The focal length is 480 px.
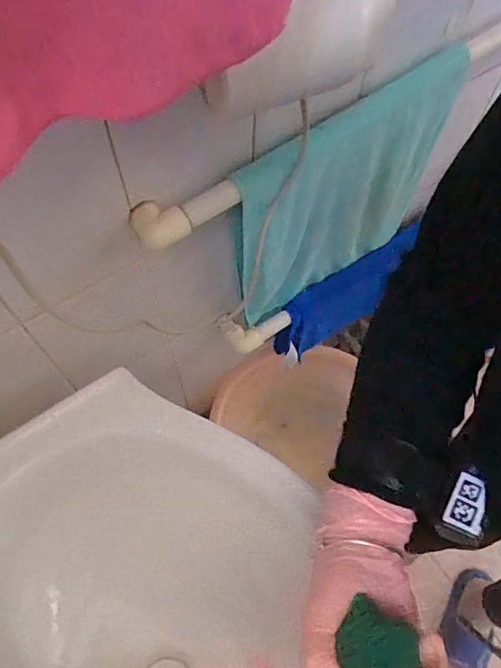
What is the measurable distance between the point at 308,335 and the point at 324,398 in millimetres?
200

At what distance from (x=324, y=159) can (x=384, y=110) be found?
91mm

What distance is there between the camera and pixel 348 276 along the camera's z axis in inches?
33.07

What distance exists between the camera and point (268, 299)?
0.766 m

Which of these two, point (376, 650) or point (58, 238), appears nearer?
point (376, 650)

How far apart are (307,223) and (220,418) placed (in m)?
0.477

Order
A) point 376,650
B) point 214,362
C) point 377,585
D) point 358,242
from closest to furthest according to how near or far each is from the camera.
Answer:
point 376,650, point 377,585, point 358,242, point 214,362

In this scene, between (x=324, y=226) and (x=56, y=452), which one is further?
(x=324, y=226)

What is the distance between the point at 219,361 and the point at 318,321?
8.37 inches

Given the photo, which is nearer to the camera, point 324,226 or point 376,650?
point 376,650

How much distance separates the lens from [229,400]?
99.4 cm

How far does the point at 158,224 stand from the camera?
1.641ft

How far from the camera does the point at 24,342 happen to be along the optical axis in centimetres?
52.8

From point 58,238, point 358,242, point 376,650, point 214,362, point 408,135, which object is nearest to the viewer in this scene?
point 376,650

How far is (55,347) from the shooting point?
564 millimetres

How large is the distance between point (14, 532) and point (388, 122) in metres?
0.625

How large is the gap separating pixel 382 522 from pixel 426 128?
0.538 metres

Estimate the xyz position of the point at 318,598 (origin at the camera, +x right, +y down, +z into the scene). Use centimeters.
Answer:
(4.3, 16.9, 29.5)

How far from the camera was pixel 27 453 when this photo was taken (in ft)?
1.571

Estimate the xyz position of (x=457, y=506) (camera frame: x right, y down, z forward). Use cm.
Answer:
(14.4, 12.1, 32.9)

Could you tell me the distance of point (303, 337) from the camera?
89.3 centimetres

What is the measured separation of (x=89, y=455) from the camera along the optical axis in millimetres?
497

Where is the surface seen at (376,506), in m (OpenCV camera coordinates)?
(0.092, 0.126, 0.342)
